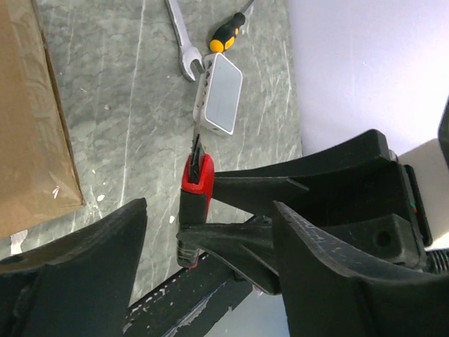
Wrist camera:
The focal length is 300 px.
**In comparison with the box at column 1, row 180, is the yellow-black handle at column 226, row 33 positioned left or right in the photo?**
right

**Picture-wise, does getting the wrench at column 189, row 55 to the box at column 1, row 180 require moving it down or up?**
down

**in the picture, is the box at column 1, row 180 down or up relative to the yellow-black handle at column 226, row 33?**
down

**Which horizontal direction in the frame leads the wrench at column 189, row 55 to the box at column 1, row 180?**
left

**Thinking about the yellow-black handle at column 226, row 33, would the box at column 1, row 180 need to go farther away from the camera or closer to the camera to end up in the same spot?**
farther

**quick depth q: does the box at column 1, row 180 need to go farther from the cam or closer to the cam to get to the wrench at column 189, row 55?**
farther

